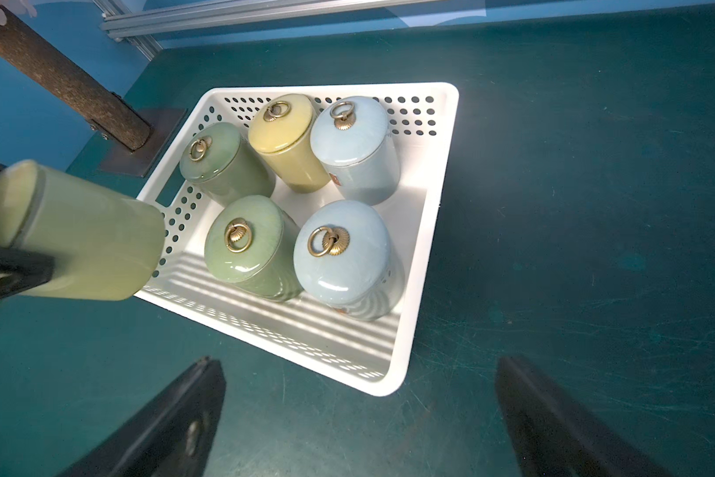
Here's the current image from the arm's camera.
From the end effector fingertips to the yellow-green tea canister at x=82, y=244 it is 0.204 meters.
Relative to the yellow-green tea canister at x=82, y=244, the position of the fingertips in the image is lower.
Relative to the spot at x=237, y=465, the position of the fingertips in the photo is higher.
